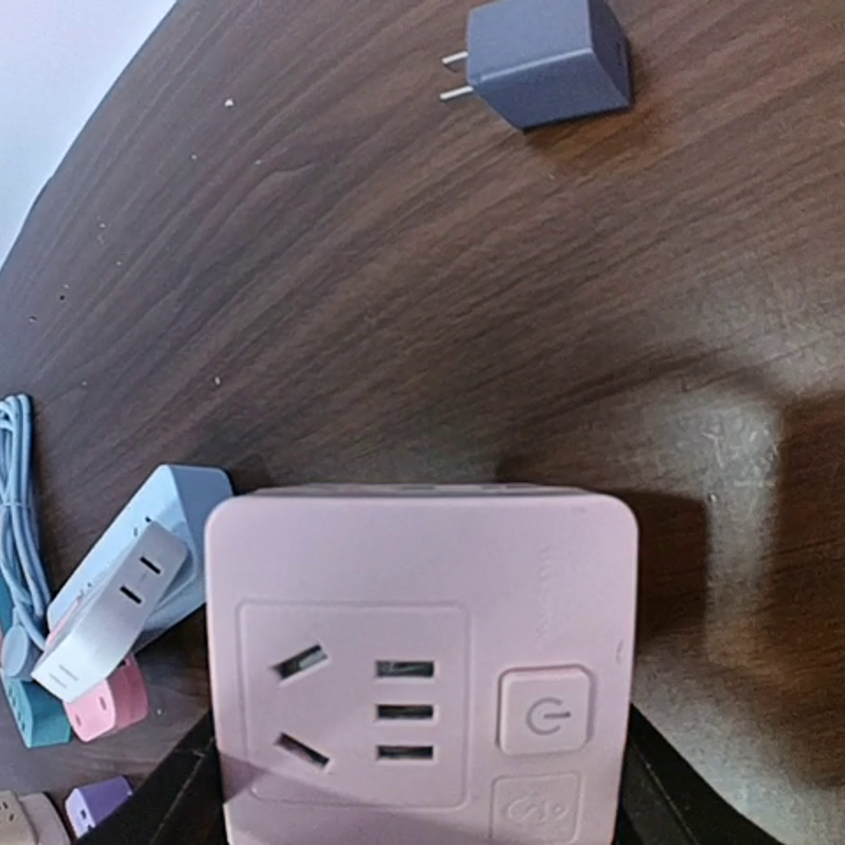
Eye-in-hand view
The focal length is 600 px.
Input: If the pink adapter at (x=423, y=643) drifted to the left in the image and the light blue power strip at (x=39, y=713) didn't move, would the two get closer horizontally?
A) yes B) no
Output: A)
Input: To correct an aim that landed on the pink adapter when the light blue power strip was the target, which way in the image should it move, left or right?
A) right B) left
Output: B)
